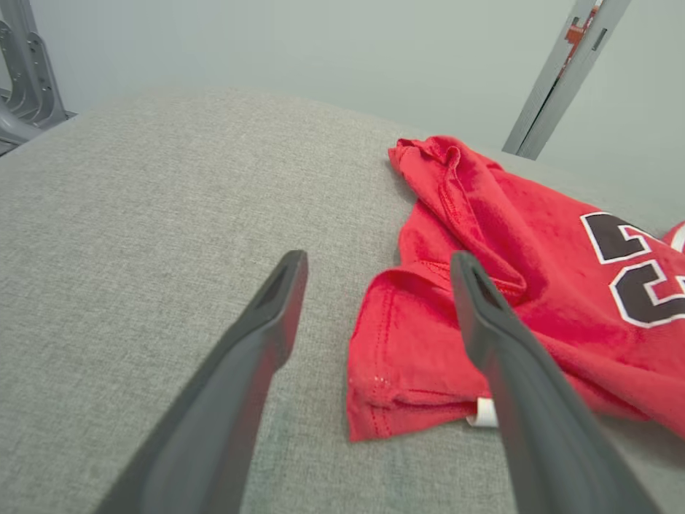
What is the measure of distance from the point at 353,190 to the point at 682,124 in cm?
72.6

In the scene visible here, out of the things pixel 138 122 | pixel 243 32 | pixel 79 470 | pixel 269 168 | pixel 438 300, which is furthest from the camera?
pixel 243 32

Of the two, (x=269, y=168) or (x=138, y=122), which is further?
(x=138, y=122)

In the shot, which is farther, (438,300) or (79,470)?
(438,300)

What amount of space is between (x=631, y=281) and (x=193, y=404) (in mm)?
238

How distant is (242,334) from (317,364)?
0.322 feet

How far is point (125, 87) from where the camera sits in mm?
758

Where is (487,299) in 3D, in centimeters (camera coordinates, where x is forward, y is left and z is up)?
(8.7, -3.6, -1.1)

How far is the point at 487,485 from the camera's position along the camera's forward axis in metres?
0.146

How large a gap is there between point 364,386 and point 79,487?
10.7 centimetres

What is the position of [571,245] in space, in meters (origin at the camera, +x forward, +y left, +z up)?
(0.225, -0.153, 0.008)

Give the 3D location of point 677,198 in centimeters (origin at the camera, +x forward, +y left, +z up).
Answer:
(67.5, -70.7, 12.2)

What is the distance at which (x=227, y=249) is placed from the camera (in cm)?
20.9

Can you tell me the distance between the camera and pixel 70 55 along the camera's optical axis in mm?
736

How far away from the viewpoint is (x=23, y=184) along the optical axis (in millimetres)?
232

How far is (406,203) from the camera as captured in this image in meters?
0.266

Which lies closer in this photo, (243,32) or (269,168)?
(269,168)

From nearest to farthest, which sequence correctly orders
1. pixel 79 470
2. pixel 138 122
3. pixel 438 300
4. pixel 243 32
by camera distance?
pixel 79 470 < pixel 438 300 < pixel 138 122 < pixel 243 32

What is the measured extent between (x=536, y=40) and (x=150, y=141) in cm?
61.1

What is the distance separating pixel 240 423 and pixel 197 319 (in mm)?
120

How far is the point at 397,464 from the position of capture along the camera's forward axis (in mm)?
147

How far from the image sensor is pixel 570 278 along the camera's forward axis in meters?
0.201

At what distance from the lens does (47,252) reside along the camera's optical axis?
19.3cm
